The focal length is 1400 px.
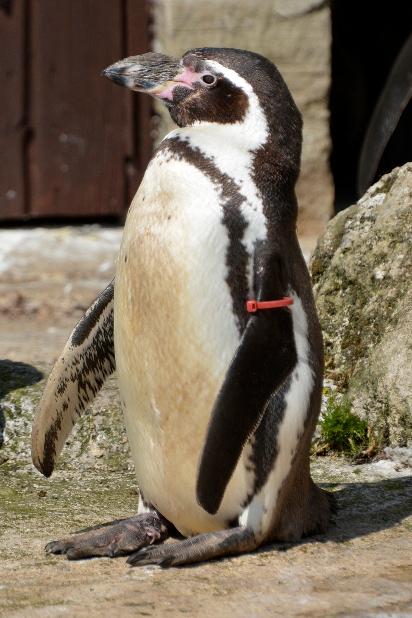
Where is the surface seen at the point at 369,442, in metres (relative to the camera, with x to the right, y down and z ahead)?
(0.63, 0.51, 5.37)

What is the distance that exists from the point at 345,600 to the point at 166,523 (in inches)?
45.9

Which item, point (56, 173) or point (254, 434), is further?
point (56, 173)

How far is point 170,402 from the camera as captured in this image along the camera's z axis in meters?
3.86

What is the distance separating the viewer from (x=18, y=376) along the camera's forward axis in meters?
6.10

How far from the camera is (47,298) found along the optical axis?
957cm

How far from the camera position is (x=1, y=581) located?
3.50 metres

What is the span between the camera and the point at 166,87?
4.26 meters

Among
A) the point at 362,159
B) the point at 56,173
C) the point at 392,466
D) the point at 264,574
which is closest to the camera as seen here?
the point at 264,574

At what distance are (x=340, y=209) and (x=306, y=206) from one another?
9.42 feet

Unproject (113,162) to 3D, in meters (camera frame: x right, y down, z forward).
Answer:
(-0.77, -1.22, 11.59)

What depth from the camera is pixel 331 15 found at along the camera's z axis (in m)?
11.5

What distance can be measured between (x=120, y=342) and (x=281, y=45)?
751 cm

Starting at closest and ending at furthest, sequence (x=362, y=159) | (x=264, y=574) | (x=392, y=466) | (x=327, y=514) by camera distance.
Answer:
(x=264, y=574) < (x=327, y=514) < (x=392, y=466) < (x=362, y=159)

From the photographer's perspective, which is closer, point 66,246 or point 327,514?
point 327,514

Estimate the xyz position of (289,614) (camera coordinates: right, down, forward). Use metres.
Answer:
(0.18, 0.66, 3.04)

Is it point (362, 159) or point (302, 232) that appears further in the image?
point (302, 232)

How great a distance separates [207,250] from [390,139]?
11.8 meters

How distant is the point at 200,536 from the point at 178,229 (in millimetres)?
848

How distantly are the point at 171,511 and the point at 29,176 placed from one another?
302 inches

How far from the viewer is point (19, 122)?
11172mm

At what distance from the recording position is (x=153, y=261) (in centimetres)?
386

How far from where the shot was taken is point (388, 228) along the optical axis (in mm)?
5664
